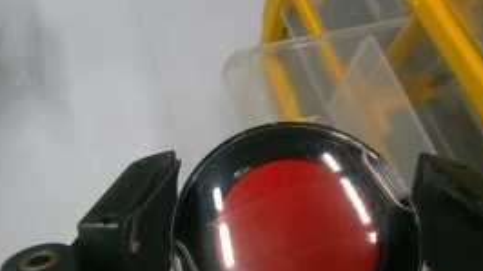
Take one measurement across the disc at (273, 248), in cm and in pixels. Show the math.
Actual span: about 4.9 cm
Endpoints: (173, 248), (418, 248)
Span in pixels = 418 - 173 = 245 px
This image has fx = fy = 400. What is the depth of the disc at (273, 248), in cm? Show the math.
Depth = focal length * actual span / span in pixels = 400 * 4.9 / 245 = 8.0 cm
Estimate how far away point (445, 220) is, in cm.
8.2
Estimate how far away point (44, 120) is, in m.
0.362
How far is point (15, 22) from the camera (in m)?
0.403
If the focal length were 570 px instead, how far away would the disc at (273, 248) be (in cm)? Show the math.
Depth = focal length * actual span / span in pixels = 570 * 4.9 / 245 = 11.4 cm
